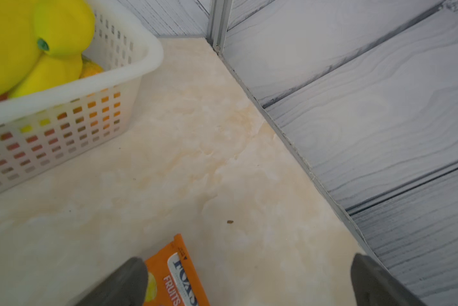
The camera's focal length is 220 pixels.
Input: Find how much the orange packet is above or below the end effector axis, per the wrist camera. In inches, please. Use signs: + is down.
Output: 2.8
Input: Camera view: the orange packet left or right of the gripper?
Output: left
Input: I'd like the distance from the camera to the orange packet. In inches, please.
Output: 5.9
